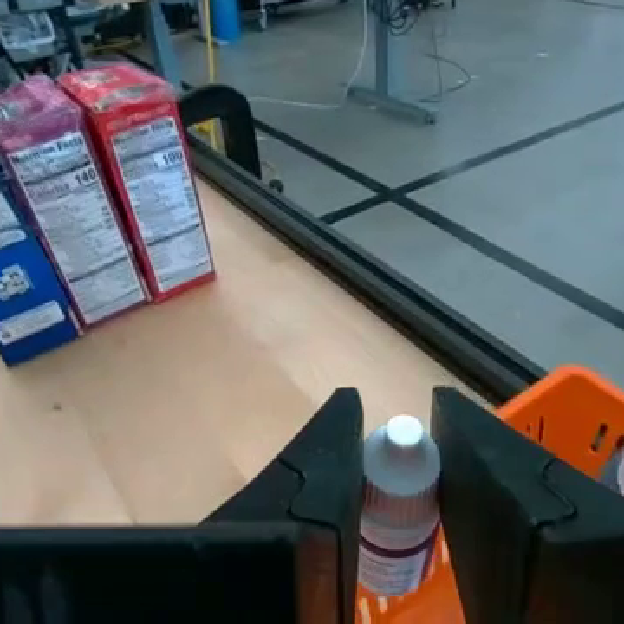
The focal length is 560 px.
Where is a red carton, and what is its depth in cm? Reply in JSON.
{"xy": [123, 97], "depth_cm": 27.2}
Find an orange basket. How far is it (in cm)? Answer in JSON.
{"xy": [571, 413], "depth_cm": 20.0}
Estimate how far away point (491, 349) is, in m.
0.267
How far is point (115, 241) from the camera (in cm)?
30.3
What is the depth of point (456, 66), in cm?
348.7
